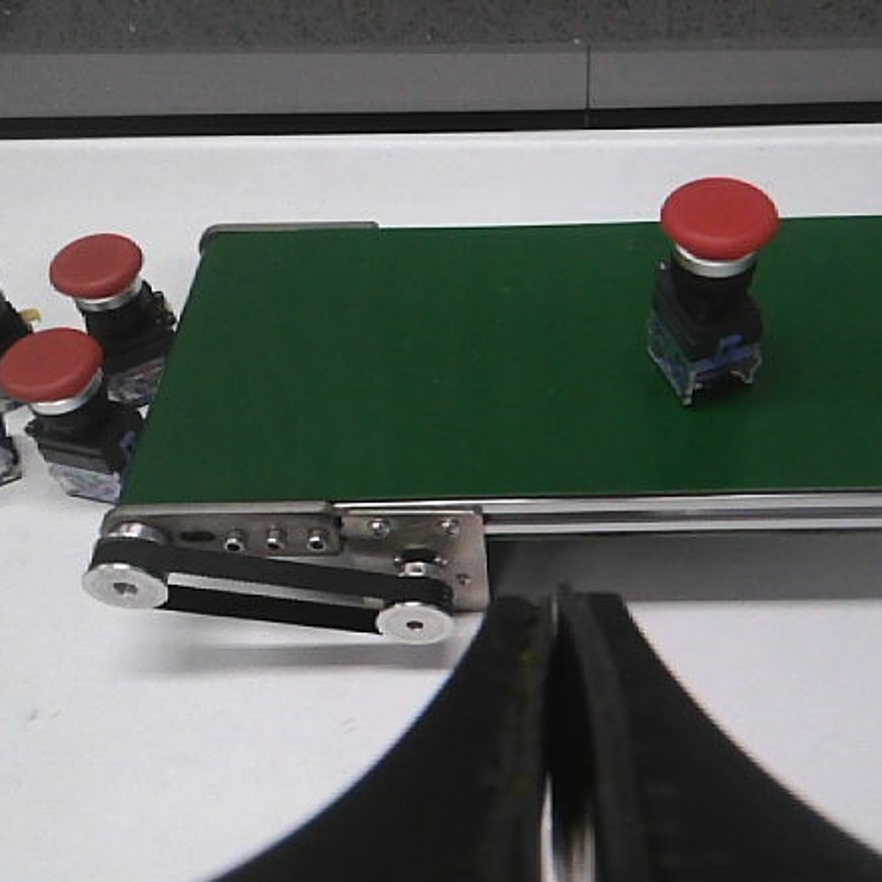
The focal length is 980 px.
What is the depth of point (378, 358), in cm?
38.8
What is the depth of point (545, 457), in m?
0.353
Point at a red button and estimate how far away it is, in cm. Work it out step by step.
Position in the image: (719, 218)
Endpoints: (661, 219), (779, 219)
Size in the image = 779 - 661 = 118 px
Real size ≈ 3.7 cm
Distance = focal length * real size / size in the image = 980 * 3.7 / 118 = 30.7 cm
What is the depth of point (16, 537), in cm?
41.6
